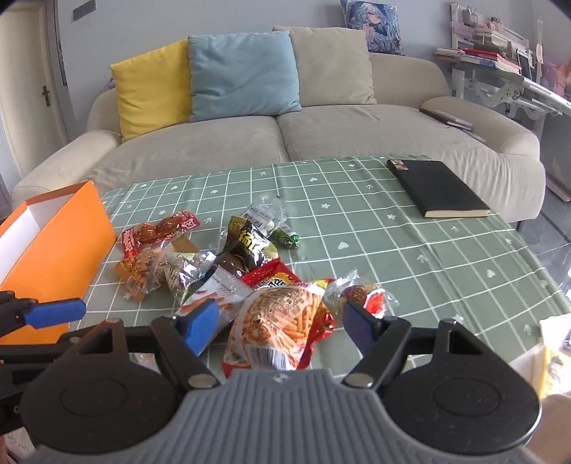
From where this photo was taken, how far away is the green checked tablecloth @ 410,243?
approximately 332 millimetres

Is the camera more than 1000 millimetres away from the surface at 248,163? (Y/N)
N

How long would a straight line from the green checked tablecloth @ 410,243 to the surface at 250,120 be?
approximately 715 millimetres

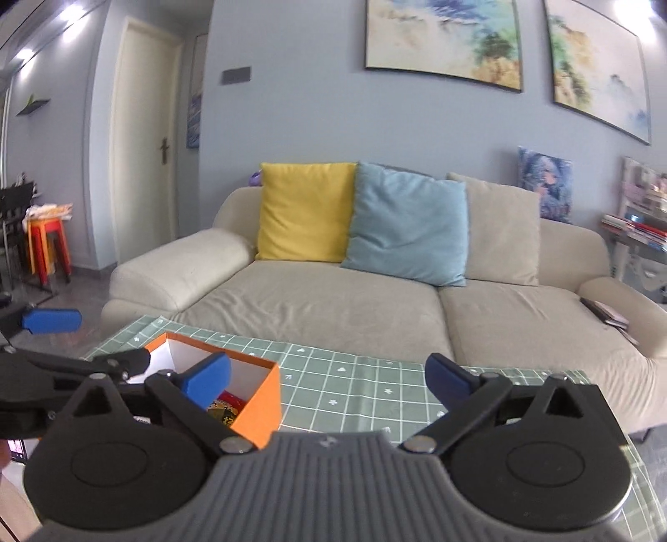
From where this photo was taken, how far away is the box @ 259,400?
approximately 353 millimetres

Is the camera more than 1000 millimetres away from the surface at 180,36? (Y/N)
Y

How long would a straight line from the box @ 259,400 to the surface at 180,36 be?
approximately 3350 millimetres

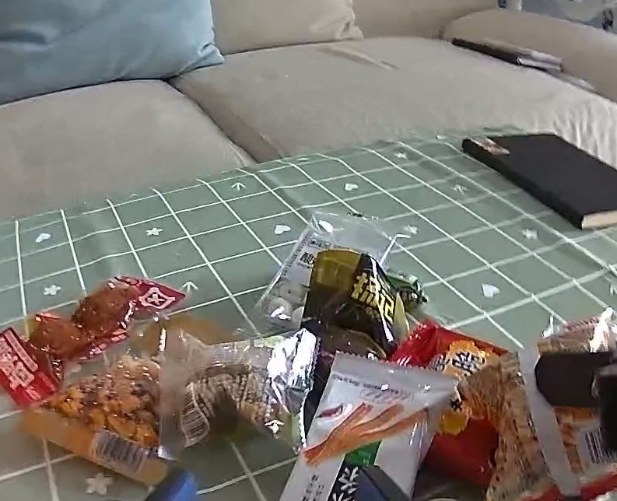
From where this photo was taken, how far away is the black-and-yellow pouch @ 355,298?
approximately 313 millimetres

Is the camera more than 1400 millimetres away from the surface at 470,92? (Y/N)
N

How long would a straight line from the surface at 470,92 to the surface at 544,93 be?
approximately 158 millimetres

